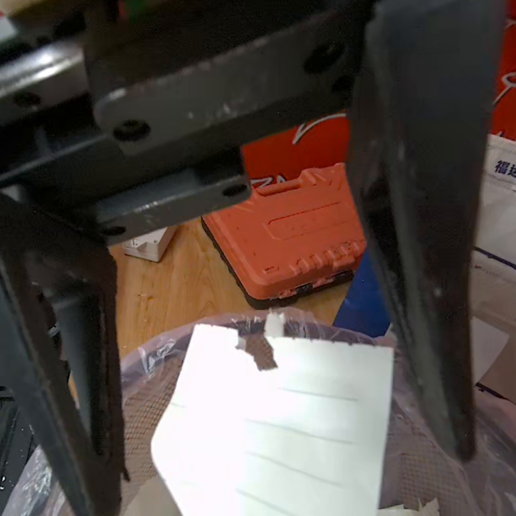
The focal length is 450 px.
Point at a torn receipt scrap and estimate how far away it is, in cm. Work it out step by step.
Pixel: (267, 449)
Edge pixels: (161, 476), (378, 498)
Size in the image = √((378 - 161)² + (498 - 476)²) = 218 px
Real size ≈ 4.5 cm
Depth = focal length · real size / size in the image = 450 · 4.5 / 218 = 9.3 cm
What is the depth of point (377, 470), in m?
0.089
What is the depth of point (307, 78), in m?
0.088
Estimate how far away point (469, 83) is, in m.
0.073
